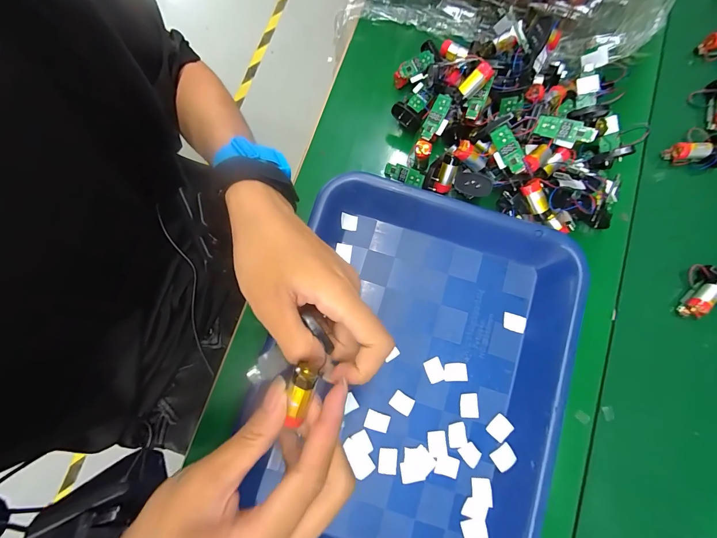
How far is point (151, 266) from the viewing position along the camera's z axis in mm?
303

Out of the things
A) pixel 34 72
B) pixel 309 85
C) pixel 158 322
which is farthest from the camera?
pixel 309 85

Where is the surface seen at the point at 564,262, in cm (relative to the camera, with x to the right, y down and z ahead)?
(18.4, -0.6, 28.4)

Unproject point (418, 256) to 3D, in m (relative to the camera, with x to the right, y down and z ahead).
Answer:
(0.059, -0.012, 0.315)

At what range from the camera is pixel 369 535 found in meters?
0.273

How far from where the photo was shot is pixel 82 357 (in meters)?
0.253

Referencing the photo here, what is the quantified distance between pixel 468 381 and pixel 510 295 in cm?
9.2

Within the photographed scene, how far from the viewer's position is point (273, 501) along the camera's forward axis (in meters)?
0.148

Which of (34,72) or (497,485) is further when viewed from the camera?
(497,485)

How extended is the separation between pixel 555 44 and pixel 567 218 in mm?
176

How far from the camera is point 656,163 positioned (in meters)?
0.346

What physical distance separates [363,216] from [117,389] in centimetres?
28.0

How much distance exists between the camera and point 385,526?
0.274 metres

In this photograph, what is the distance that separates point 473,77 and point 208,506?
36.0 centimetres

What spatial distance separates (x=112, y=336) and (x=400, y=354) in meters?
0.256

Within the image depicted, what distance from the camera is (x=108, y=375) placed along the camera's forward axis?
0.924ft

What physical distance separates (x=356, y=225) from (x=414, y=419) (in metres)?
0.189

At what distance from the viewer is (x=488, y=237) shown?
11.97 inches

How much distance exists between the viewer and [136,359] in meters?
0.312

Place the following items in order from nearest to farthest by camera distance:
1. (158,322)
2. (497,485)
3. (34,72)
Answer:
(34,72) → (497,485) → (158,322)

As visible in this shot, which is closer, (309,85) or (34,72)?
(34,72)

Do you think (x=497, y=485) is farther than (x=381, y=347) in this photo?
Yes

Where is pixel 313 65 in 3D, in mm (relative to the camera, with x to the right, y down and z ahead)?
(-187, -842, 1324)
